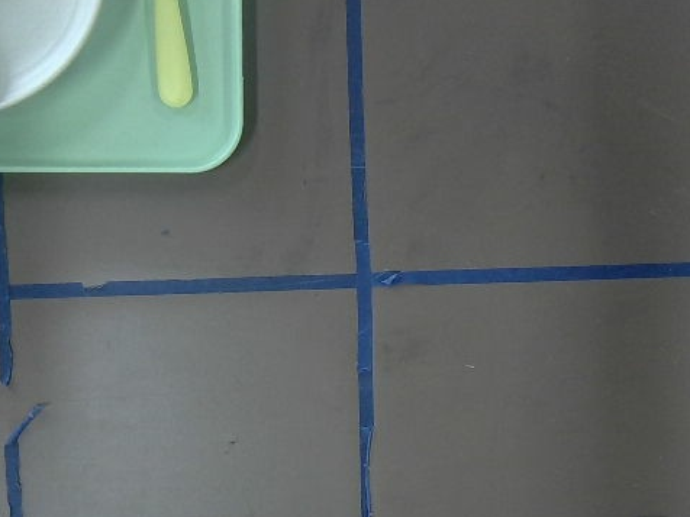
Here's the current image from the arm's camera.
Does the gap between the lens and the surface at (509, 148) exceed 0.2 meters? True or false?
True.

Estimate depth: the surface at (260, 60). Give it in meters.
0.457 meters, roughly.

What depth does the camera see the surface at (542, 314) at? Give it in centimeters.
Its depth is about 45.8 centimeters.

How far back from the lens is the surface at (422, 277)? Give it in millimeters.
Roughly 458 millimeters from the viewpoint.

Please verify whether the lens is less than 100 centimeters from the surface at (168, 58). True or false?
True.

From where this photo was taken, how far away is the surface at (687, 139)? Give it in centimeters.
Maybe 45.3 centimeters.

